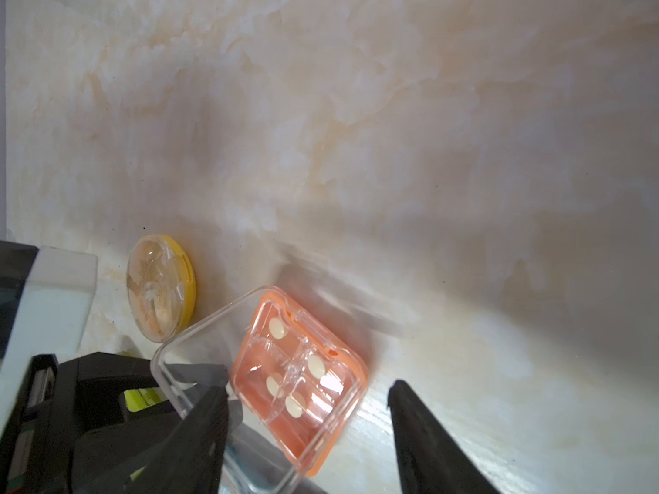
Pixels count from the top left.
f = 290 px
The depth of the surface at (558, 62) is 10.9cm.
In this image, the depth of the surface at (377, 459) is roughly 15.1cm.
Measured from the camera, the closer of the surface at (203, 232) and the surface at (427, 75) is the surface at (427, 75).
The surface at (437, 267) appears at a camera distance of 13.3cm.
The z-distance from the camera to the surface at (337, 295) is 15.8cm.
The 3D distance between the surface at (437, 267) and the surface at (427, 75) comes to 7.8cm.
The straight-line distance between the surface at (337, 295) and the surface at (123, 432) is 11.8cm.
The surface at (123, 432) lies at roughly 13.2cm from the camera.
